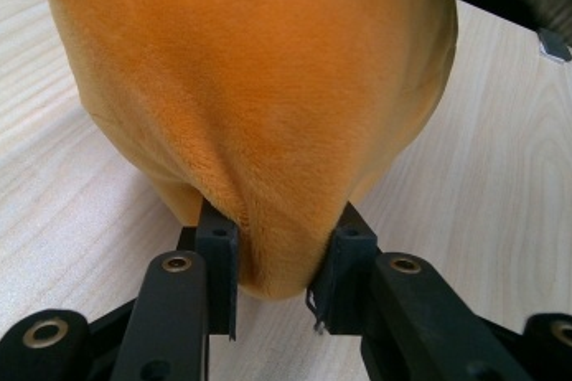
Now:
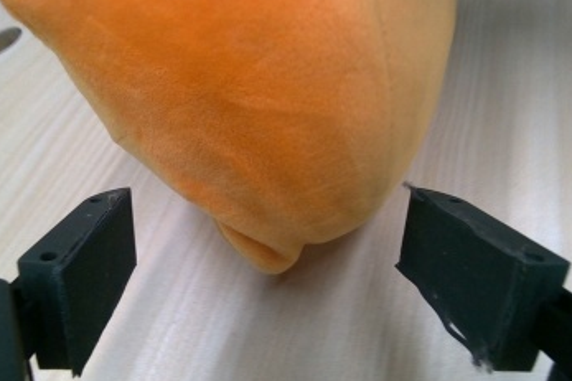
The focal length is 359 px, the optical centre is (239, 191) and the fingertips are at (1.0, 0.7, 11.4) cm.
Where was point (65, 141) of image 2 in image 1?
out of view
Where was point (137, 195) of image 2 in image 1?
[62, 154]
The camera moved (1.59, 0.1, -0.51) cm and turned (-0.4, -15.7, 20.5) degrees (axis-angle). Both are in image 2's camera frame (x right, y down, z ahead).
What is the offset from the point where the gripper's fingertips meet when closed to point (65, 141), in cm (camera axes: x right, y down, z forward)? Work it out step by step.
Same point in image 1: out of view, so can't triangulate
Depth by eye: about 21.4 cm
Right of the camera = (x - centre x) * depth / focal length = (65 - 239) * 21.4 / 359 = -10.4 cm
Down from the camera = (y - centre y) * depth / focal length = (141 - 191) * 21.4 / 359 = -3.0 cm
Offset = (right, down, depth) - fingertips = (-10.4, -3.0, 21.4) - (1.0, 0.7, 11.4) = (-11.4, -3.7, 10.0) cm
Would closing now pinch that exact spot? no
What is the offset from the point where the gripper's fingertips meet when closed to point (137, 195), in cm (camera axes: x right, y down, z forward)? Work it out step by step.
Same point in image 1: (62, 154)
Lens distortion: small
Corrected for the turn = (62, 154) rotated by (0.4, 15.7, -20.5) degrees = (168, 197)
Parallax in x = 168 - 137 = 31 px
Pixels from centre = 168 - 239 = -71 px
Depth = (focal length * move right - pixels from centre * move ahead) / parallax = (359 * 1.59 - (-71) * (-0.51)) / 31 = (570.81 - 36.21) / 31 = 534.6 / 31 = 17.2 cm
Right of the camera = (x - centre x) * depth / focal length = (137 - 239) * 17.2 / 359 = -4.9 cm
Down from the camera = (y - centre y) * depth / focal length = (195 - 191) * 17.2 / 359 = 0.2 cm
Offset = (right, down, depth) - fingertips = (-4.9, 0.2, 17.2) - (1.0, 0.7, 11.4) = (-5.9, -0.5, 5.8) cm
Would closing now pinch that exact spot? no
